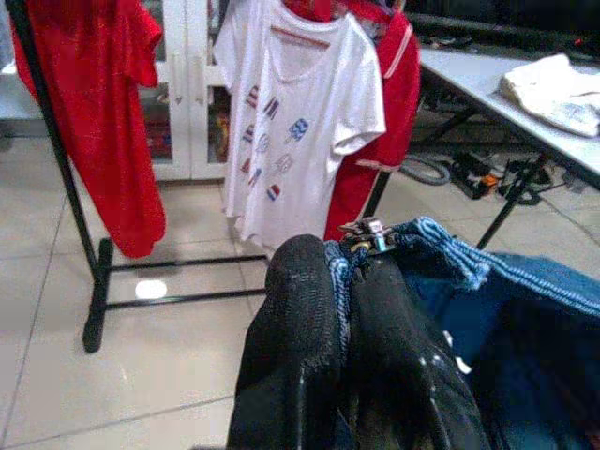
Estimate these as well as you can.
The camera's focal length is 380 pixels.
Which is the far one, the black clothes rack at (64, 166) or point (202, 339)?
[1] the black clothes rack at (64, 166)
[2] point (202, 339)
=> 2
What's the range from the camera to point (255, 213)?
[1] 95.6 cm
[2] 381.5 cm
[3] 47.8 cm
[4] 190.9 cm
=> 1
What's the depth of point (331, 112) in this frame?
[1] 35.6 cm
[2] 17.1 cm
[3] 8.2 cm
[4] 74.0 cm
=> 4
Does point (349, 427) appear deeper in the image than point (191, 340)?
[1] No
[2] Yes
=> 1
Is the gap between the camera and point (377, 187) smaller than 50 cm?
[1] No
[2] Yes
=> 1
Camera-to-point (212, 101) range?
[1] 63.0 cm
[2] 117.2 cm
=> 2
